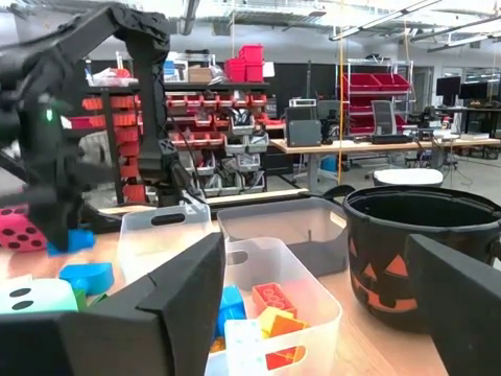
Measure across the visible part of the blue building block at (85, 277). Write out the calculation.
True span ≈ 4.3 cm
Endpoints: (85, 264), (87, 295)
Span in pixels = √((87 − 85)² + (295 − 264)²) = 31 px
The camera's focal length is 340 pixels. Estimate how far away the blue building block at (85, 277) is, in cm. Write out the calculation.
Distance from the camera = focal length × true span ÷ span in pixels = 340 × 4.3 ÷ 31 = 47.2 cm
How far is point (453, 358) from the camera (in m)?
0.081
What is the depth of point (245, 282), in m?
0.441
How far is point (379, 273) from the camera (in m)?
0.352
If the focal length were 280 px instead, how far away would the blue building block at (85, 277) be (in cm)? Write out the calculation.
Distance from the camera = focal length × true span ÷ span in pixels = 280 × 4.3 ÷ 31 = 38.8 cm
